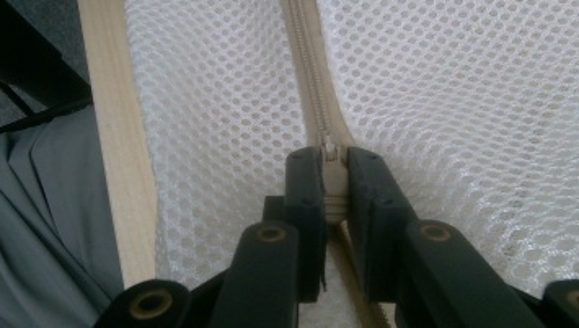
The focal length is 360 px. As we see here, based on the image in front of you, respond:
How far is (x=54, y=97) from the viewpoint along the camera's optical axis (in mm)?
362

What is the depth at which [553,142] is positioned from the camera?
0.311 ft

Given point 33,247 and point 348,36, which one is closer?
point 348,36

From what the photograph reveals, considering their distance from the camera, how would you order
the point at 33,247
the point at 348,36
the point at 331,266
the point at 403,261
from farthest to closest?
the point at 33,247
the point at 348,36
the point at 331,266
the point at 403,261

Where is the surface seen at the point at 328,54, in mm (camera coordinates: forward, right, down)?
(114, 13, -35)

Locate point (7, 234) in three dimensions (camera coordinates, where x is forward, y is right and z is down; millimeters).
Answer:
(205, -160, 40)

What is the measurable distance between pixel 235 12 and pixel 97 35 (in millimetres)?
76

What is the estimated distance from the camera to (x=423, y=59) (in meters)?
0.115

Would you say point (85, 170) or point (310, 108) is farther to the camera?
point (85, 170)

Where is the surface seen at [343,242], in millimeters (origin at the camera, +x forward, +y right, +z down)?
(95, 14, 21)

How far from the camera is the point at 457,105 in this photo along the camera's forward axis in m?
0.108

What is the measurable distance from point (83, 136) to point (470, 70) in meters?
0.218

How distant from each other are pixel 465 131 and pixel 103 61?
0.150 m

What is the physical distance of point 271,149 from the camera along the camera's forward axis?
0.104m

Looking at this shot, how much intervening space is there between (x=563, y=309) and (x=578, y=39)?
11.5 cm

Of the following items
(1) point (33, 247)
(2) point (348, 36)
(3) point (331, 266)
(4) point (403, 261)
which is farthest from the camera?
(1) point (33, 247)

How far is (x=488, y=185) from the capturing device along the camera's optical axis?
9.2cm

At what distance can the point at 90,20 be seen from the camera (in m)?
0.163

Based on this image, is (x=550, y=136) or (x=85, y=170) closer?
(x=550, y=136)

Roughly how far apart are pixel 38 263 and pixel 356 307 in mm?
190

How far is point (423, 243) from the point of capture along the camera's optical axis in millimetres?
64

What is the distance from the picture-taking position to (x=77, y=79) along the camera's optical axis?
14.45 inches
